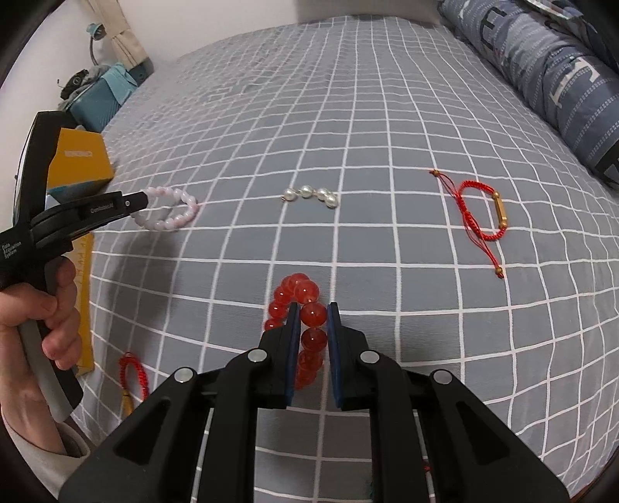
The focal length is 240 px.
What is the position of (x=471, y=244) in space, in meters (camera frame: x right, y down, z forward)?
(0.134, -0.006, 0.174)

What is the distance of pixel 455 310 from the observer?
15.3cm

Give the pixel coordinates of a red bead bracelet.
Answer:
(297, 294)

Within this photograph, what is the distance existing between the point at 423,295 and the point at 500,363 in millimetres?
88

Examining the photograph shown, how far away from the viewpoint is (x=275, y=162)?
0.860 feet

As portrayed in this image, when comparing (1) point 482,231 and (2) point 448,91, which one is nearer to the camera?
(1) point 482,231

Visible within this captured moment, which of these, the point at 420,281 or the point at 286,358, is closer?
the point at 286,358

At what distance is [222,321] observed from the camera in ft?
0.577

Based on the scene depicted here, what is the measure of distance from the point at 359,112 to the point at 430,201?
19.7 centimetres

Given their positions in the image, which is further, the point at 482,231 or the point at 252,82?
the point at 252,82

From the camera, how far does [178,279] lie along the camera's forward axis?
0.200m

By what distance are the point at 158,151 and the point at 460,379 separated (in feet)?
1.786

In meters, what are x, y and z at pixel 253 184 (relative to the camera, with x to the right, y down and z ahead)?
(-0.068, -0.074, 0.248)

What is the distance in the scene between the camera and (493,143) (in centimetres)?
23.4

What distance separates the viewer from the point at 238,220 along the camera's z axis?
0.735 feet

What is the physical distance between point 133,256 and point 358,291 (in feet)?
0.849

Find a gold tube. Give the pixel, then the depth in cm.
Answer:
(500, 210), 17.5 cm

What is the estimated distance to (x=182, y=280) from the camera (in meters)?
0.199

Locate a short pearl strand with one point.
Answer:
(309,193)

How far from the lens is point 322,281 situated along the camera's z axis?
18.1 centimetres
